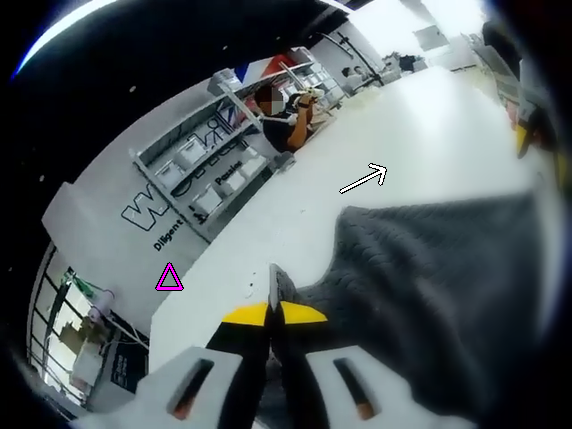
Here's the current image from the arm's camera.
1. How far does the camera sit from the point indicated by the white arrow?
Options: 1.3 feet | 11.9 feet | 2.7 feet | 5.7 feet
1.3 feet
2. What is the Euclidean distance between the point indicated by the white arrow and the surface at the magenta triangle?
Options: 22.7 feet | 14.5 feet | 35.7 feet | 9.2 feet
9.2 feet
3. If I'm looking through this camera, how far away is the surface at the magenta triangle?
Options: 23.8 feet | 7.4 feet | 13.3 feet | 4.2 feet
7.4 feet
